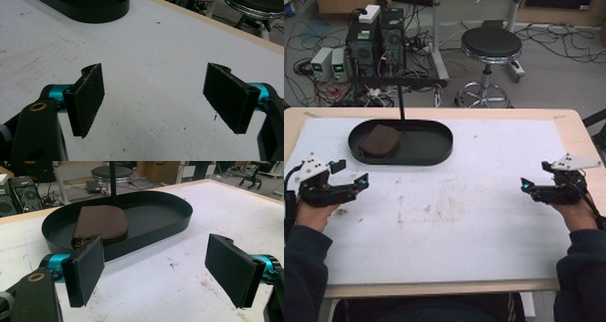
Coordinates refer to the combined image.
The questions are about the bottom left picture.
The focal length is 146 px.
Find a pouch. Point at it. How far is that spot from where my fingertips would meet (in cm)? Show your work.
Where the fingertips would meet: at (154, 251), depth ≈ 11.4 cm
Pouch: at (101, 225), depth ≈ 24.3 cm
Forward = object depth − fingertip depth = 24.3 − 11.4 = 12.9 cm
Right of the fingertips ≈ -7.8 cm
Down from the fingertips ≈ -3.5 cm
Straight-line distance = √(forward² + right² + down²) = √(12.9² + (-7.8)² + (-3.5)²) = 15.5 cm
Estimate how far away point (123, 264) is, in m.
0.21
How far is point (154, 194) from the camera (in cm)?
37.5
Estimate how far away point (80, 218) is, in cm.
25.4
